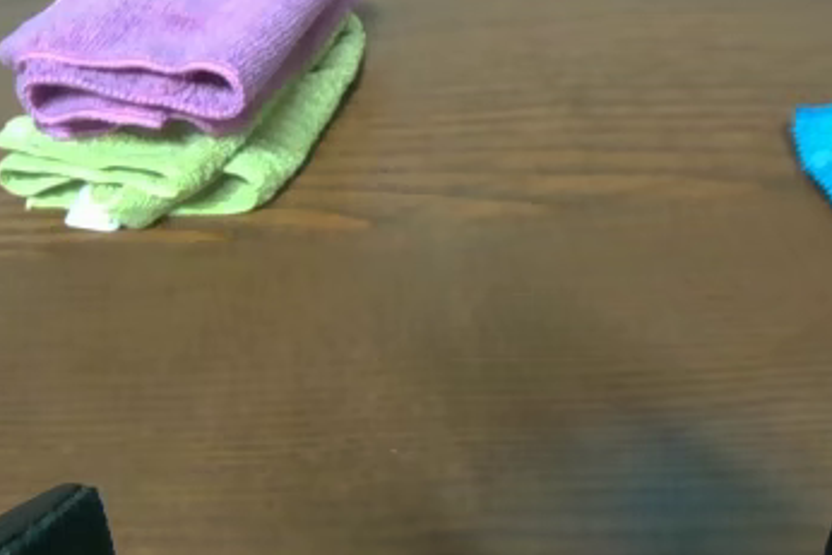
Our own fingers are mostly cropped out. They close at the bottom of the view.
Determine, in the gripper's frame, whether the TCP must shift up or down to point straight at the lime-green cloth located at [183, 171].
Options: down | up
down
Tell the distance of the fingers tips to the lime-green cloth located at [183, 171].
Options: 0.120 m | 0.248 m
0.248 m
